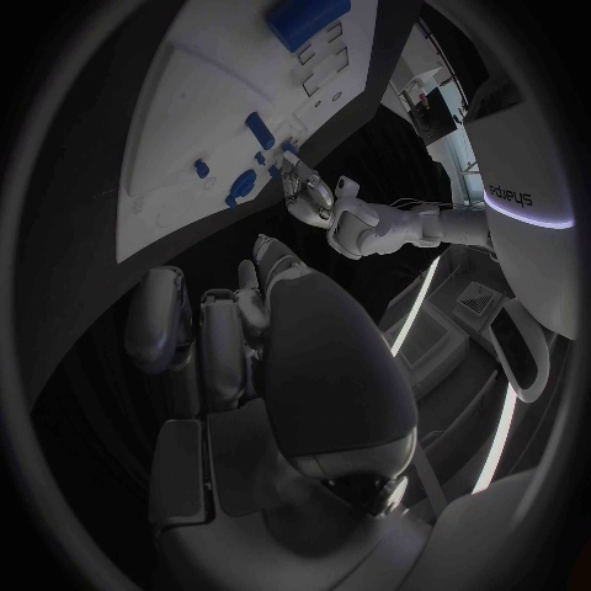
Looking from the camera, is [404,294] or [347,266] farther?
[404,294]

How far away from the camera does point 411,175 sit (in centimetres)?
100.6

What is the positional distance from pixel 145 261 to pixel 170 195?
13.5 cm

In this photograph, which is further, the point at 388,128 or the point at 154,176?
the point at 388,128

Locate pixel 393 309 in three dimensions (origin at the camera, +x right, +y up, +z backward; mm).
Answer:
(1559, -183, -2253)

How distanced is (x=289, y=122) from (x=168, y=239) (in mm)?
268

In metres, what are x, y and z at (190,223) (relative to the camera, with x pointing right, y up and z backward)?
(-0.195, 0.110, -0.273)

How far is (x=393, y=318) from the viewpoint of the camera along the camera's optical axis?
2.19m

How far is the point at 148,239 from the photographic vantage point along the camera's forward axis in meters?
0.18

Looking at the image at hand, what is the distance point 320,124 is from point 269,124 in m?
0.19

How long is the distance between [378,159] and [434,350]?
202.2 cm

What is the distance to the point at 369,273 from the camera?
3.677ft

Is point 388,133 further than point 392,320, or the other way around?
point 392,320

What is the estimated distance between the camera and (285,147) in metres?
0.29

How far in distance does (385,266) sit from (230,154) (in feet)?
4.03

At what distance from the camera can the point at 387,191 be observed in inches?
40.41

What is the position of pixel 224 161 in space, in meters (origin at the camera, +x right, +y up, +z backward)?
(-0.092, 0.147, -0.190)

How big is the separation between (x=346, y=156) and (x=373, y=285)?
0.76 m

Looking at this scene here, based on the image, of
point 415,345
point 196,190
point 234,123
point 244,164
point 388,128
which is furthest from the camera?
point 415,345

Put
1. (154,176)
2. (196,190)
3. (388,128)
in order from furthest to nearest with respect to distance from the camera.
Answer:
1. (388,128)
2. (196,190)
3. (154,176)

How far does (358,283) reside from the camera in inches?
44.34

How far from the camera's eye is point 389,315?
2.25m

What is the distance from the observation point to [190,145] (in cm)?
11.5
